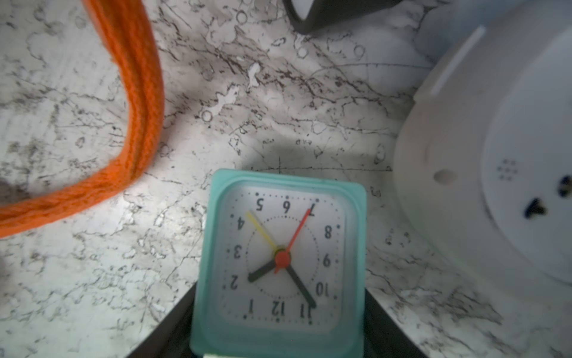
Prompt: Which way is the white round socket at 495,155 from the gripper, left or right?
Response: right

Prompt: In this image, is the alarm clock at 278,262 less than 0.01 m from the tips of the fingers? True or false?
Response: false

